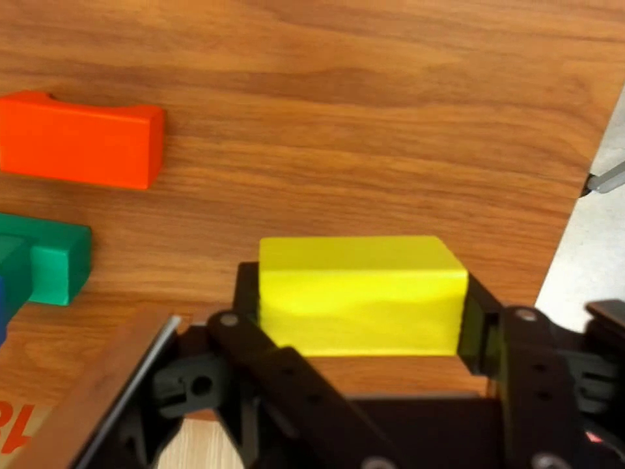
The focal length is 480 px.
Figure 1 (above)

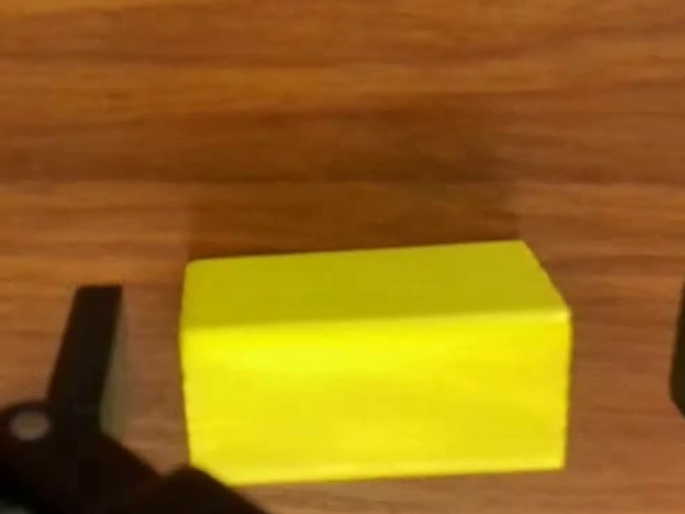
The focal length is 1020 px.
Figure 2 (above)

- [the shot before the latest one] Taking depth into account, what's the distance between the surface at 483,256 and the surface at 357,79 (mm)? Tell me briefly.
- About 108 mm apart.
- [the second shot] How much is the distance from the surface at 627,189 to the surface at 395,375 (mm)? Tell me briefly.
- Roughly 57 mm in a straight line.
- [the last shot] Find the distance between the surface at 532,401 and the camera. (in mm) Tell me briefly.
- 162 mm.
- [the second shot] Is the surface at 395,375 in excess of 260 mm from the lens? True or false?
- false
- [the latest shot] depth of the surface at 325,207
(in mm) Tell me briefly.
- Roughly 181 mm.
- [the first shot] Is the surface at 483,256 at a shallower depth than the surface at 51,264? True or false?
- false
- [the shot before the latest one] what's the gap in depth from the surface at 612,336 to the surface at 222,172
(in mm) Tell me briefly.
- 99 mm, approximately.
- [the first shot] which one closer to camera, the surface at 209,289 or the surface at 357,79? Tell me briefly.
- The surface at 357,79, I think.
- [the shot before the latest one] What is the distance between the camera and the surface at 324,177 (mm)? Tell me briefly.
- Roughly 223 mm from the viewpoint.
